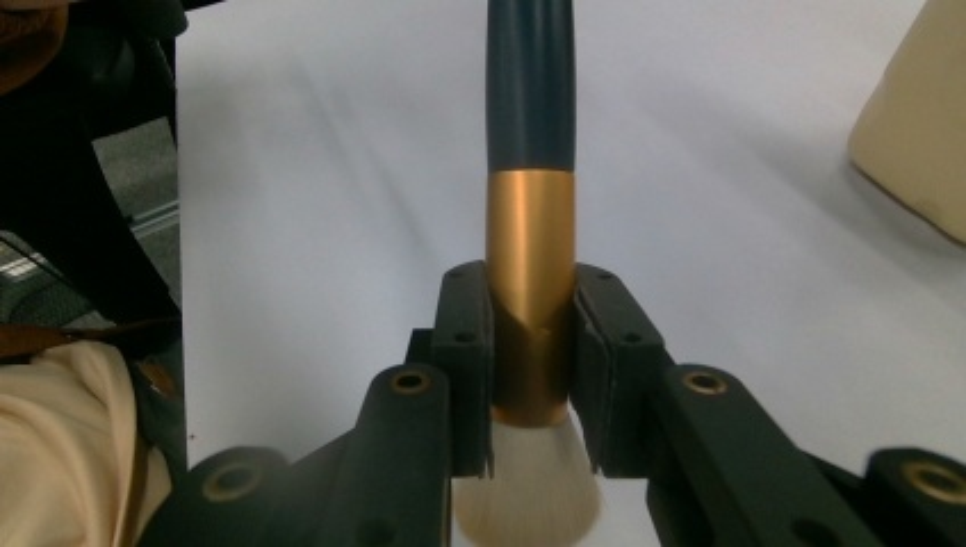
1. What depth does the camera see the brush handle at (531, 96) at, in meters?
Maybe 0.072 meters.
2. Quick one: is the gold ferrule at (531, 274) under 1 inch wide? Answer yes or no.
yes
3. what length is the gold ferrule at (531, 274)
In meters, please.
Roughly 0.041 meters.
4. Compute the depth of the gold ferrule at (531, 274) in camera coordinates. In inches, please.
About 3.0 inches.
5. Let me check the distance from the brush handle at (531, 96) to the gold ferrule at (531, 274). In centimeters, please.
~2.6 centimeters
